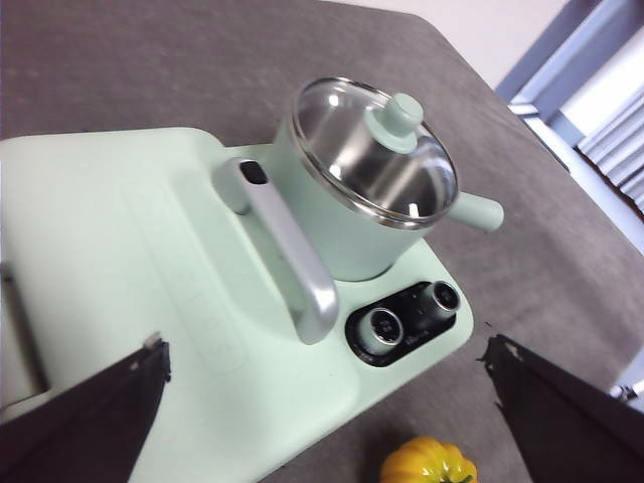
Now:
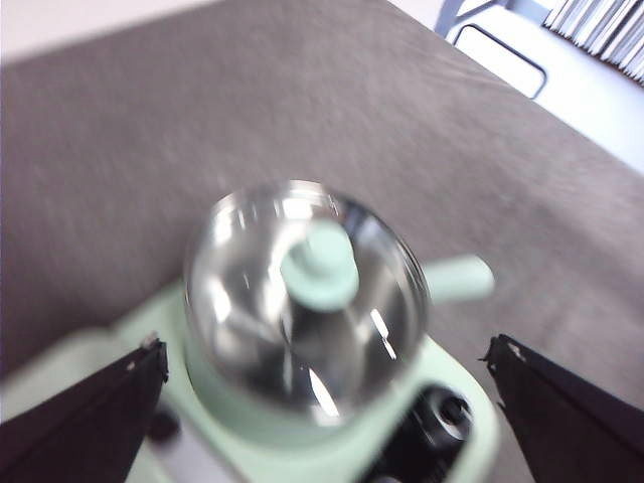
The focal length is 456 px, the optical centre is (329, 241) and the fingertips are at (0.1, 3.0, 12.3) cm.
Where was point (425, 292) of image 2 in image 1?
[455, 185]
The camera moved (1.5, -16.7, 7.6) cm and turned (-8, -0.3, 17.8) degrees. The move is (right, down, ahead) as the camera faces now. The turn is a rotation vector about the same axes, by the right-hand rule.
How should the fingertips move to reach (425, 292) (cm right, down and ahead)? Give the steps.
Match in image 1: (455, 185)
Lens distortion: small
Without the rotation = (455, 185) rotated by (8, 0.3, -17.8) degrees = (428, 82)
Parallax in y = 82 - 292 = -210 px
Pixels from centre = 82 - 241 = -159 px
Depth = (focal length * move down - pixels from centre * move ahead) / parallax = (456 * (-16.7) - (-159) * 7.6) / (-210) = (-7615.2 - (-1208.4)) / (-210) = -6406.8 / (-210) = 30.5 cm
Right of the camera = (x - centre x) * depth / focal length = (425 - 329) * 30.5 / 456 = 6.4 cm
Down from the camera = (y - centre y) * depth / focal length = (292 - 241) * 30.5 / 456 = 3.4 cm
Offset = (right, down, depth) - fingertips = (6.4, 3.4, 30.5) - (0.1, 3.0, 12.3) = (6.3, 0.4, 18.2) cm
Would closing now pinch that exact spot? no
